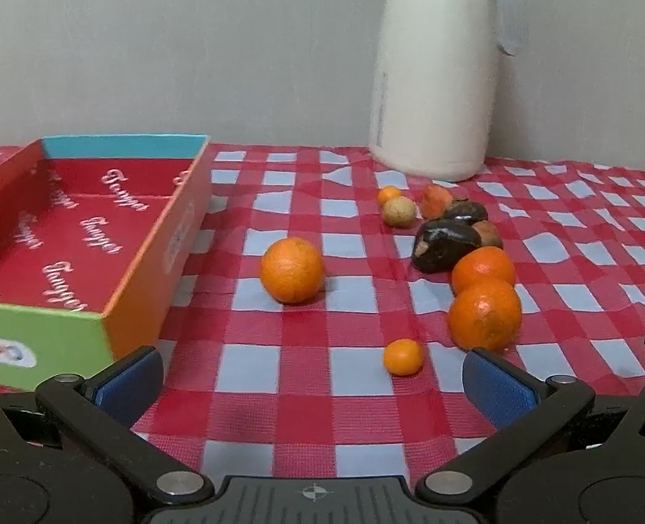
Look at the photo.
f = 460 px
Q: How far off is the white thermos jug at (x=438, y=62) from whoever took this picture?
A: 0.391 metres
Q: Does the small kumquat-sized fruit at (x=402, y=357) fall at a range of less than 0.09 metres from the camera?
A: no
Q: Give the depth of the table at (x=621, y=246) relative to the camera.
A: 0.359 metres
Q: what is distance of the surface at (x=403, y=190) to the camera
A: 0.430 metres
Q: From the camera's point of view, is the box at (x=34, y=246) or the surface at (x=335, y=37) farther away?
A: the surface at (x=335, y=37)
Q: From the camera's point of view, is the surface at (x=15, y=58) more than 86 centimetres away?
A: no
